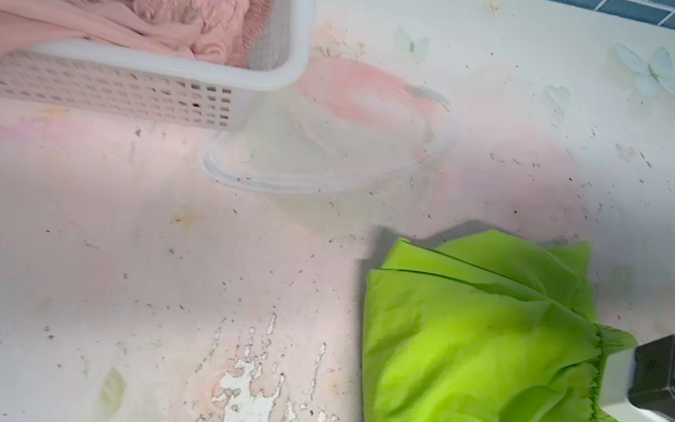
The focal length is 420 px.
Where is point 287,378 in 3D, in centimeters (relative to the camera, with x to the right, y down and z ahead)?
(-4.0, 12.3, 30.9)

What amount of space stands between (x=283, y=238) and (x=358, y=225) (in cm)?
7.3

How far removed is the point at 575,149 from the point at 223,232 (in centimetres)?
42.4

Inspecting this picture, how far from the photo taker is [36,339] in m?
0.267

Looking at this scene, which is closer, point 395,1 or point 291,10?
point 291,10

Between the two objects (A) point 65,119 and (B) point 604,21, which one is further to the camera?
(B) point 604,21

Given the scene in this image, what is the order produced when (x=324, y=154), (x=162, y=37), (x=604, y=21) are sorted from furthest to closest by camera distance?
(x=604, y=21)
(x=324, y=154)
(x=162, y=37)

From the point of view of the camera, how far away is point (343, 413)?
1.021 ft

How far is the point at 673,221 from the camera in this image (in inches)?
20.66

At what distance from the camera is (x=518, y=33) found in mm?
577

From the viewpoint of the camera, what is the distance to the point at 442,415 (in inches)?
10.85

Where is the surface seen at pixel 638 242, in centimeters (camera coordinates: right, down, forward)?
(33.7, 3.7, 49.0)

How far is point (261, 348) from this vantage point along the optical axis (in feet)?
1.022

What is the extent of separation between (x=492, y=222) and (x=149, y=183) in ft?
1.075

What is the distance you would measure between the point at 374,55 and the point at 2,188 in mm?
367

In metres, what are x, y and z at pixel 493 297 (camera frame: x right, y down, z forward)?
(0.120, 0.065, 0.324)

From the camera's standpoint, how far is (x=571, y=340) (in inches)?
13.05

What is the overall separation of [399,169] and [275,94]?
0.140m

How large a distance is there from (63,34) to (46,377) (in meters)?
0.202

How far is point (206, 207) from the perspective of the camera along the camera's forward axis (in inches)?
13.63

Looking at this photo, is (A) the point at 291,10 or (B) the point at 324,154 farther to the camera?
(B) the point at 324,154

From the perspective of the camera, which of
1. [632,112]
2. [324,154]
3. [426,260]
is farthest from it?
[632,112]

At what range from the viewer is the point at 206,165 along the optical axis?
36.2cm
